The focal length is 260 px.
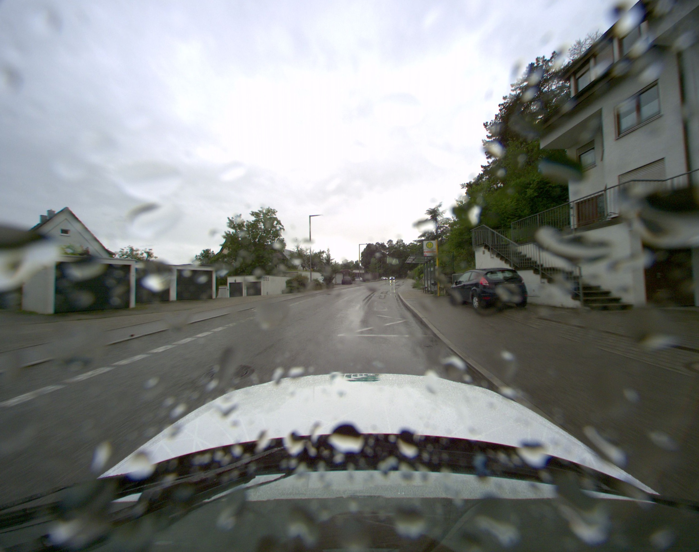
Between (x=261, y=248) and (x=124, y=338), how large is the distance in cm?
3137

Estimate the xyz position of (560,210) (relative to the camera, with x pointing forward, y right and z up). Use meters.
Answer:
(14.82, 11.70, 3.55)

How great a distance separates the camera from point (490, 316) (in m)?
8.17

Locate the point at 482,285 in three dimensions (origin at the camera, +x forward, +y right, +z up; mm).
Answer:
(8911, 4379, -376)

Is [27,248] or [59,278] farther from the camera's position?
[27,248]

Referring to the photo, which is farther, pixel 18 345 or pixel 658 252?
pixel 658 252

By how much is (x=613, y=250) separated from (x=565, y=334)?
445 centimetres

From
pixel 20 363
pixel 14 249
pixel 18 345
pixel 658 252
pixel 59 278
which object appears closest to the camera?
pixel 20 363

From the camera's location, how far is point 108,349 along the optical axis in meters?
5.46

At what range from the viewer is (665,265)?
26.4 ft

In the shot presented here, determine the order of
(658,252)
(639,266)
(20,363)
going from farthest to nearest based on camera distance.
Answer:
(658,252), (639,266), (20,363)

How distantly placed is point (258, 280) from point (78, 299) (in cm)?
1830

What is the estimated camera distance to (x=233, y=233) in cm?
3858

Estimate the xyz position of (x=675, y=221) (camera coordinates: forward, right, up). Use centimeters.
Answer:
(716, 880, 144)

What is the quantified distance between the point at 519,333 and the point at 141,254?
27876 mm

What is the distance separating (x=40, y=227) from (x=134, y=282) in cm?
1901

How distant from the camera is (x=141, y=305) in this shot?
14.5 m

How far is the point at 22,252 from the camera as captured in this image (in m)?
22.1

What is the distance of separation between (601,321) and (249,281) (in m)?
30.9

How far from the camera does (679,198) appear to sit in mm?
8565

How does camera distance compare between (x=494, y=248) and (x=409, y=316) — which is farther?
(x=494, y=248)

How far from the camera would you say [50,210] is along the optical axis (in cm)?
2512

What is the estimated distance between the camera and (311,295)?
71.2 feet
